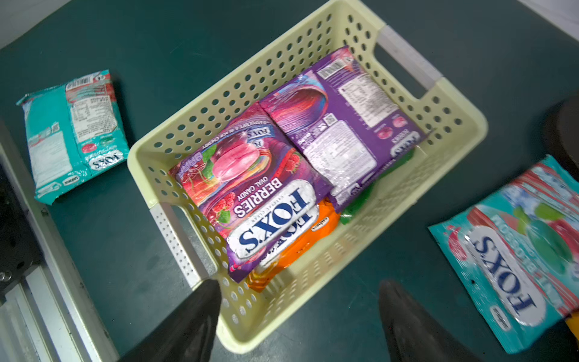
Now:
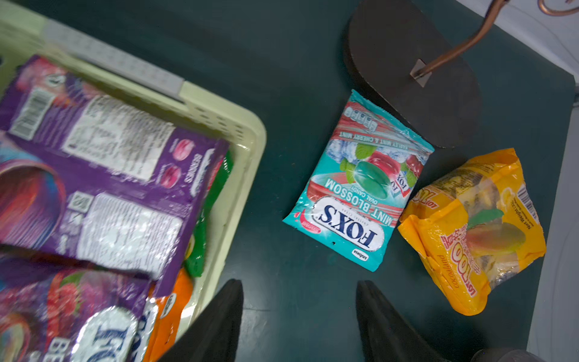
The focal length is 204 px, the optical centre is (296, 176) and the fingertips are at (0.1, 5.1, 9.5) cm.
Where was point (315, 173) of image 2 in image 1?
[483, 203]
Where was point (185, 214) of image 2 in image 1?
[381, 161]
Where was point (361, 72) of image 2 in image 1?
[565, 144]
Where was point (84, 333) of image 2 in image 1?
[290, 185]
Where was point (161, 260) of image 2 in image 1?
[346, 183]
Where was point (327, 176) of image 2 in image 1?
[496, 211]
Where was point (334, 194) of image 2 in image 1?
[498, 231]
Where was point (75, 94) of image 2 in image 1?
[355, 68]
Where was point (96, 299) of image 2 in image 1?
[304, 173]
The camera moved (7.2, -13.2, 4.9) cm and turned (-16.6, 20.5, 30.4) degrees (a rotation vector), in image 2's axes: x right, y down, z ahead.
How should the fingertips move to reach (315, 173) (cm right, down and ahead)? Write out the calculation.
Match in image 1: (483, 203)
Lens distortion: small
With the camera's turn undone = (483, 203) rotated by (16.6, -20.5, -30.4) degrees = (364, 79)
Shift in y = 79 - 173 = -94 px
Pixels from centre = 79 - 176 = -97 px
Depth = (focal length * move down - pixels from centre * move ahead) / shift = (204 * (-13.2) - (-97) * 4.9) / (-94) = (-2692.8 - (-475.3)) / (-94) = -2217.5 / (-94) = 23.6 cm
Right of the camera = (x - centre x) * depth / focal length = (315 - 296) * 23.6 / 204 = 2.2 cm
Down from the camera = (y - centre y) * depth / focal length = (173 - 176) * 23.6 / 204 = -0.3 cm
From the fingertips = (right, down, depth) - fingertips = (2.2, -0.3, 23.6) - (0.1, 5.1, 9.5) = (2.1, -5.4, 14.1) cm
If I closed now, would that point be between the fingertips? no
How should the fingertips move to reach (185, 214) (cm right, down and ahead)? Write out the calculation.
Match in image 1: (381, 161)
Lens distortion: small
With the camera's turn undone = (381, 161) rotated by (16.6, -20.5, -30.4) degrees = (275, 80)
Shift in y = 80 - 214 = -134 px
Pixels from centre = 80 - 176 = -96 px
Depth = (focal length * move down - pixels from centre * move ahead) / shift = (204 * (-13.2) - (-96) * 4.9) / (-134) = (-2692.8 - (-470.4)) / (-134) = -2222.4 / (-134) = 16.6 cm
Right of the camera ≈ -9.1 cm
Down from the camera ≈ 2.9 cm
From the fingertips = (right, down, depth) - fingertips = (-9.1, 2.9, 16.6) - (0.1, 5.1, 9.5) = (-9.2, -2.2, 7.1) cm
If I closed now, would that point be between the fingertips? no
